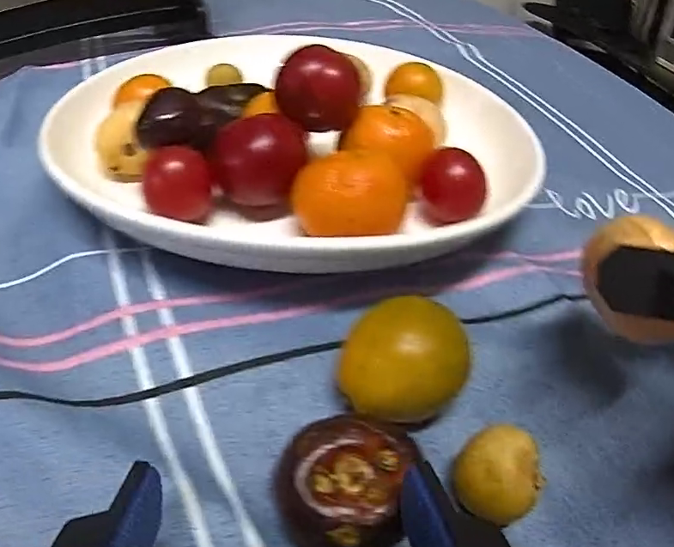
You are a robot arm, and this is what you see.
closest to lens, pixel (279, 242) or pixel (477, 271) = pixel (279, 242)
pixel (106, 111) observed depth (mm) = 267
point-to-point distance pixel (477, 271)–pixel (243, 376) (mm) = 112
pixel (661, 127) or pixel (243, 376) farther away = pixel (661, 127)
